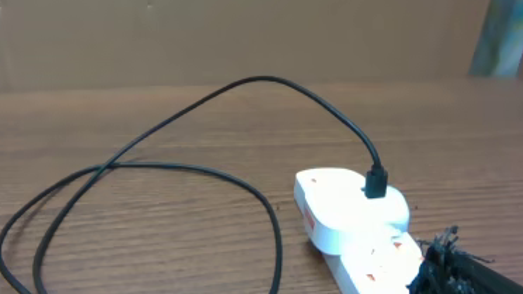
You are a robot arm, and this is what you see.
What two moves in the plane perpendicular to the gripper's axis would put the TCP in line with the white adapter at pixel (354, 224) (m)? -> right by 0.103 meters, down by 0.132 meters
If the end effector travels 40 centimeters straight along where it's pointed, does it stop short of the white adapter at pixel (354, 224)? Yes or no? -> no
